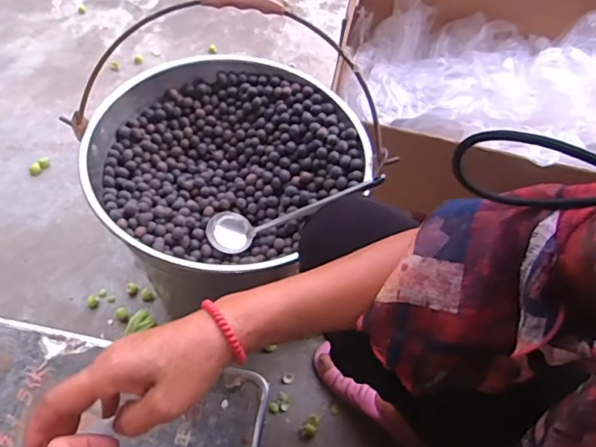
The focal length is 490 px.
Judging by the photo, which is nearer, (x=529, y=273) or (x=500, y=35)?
(x=529, y=273)

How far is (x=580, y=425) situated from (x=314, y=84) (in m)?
0.501

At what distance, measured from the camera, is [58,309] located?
742 mm

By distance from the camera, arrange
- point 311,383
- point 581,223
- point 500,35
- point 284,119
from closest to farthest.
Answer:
point 581,223, point 284,119, point 311,383, point 500,35

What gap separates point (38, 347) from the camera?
2.005ft

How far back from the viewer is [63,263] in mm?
775

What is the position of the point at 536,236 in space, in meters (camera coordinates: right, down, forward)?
(0.149, 0.008, 0.321)

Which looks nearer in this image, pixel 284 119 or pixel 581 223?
pixel 581 223

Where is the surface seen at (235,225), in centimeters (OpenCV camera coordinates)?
(-7.6, 0.2, 59.6)

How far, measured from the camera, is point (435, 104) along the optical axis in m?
0.821

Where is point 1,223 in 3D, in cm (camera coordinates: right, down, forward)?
(-50.6, -0.1, 81.2)

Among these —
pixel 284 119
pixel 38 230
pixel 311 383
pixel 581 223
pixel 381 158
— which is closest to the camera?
pixel 581 223

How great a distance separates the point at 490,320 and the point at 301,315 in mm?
128

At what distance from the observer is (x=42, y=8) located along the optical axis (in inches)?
45.48

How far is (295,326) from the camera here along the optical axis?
1.093ft

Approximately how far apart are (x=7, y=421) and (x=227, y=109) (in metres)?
0.470

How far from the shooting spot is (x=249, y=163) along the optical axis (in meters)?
0.643

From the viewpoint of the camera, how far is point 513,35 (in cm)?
90.3

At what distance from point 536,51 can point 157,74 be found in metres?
0.635

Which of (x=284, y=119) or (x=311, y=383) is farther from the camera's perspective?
(x=311, y=383)

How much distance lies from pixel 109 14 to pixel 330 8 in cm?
55.8

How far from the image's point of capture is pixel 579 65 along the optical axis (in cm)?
78.4

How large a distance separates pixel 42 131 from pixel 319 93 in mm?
600
